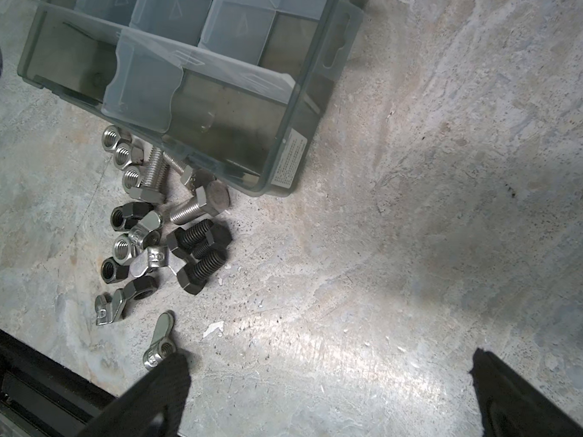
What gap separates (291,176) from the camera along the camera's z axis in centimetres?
19.9

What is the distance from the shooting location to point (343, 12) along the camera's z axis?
0.521ft

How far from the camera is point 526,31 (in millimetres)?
152

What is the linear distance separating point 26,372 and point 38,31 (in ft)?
1.050

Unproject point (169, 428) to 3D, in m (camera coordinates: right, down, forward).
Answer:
(-0.035, 0.057, 0.092)

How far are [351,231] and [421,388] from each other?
3.88 inches

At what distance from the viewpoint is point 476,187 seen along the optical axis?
0.161 metres

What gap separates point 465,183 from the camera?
0.164 m

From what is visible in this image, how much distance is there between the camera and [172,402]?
3.69 inches

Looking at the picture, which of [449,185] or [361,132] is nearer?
[449,185]

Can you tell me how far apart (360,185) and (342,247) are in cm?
4.2

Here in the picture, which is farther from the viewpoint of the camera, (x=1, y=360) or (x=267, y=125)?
(x=1, y=360)

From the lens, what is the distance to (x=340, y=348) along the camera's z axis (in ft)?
0.636

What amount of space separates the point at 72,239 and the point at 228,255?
0.198m

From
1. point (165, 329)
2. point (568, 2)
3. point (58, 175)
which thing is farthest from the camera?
point (58, 175)

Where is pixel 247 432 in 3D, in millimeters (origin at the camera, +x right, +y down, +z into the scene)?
(-30, 146, 222)

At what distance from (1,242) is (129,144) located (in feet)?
0.752

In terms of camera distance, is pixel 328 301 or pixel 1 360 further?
pixel 1 360

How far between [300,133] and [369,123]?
0.050 meters

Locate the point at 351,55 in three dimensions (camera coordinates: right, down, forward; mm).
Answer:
(45, -112, 202)

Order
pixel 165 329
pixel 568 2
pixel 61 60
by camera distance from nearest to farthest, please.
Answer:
pixel 568 2 < pixel 165 329 < pixel 61 60

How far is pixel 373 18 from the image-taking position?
0.640ft

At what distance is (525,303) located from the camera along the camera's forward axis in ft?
0.484
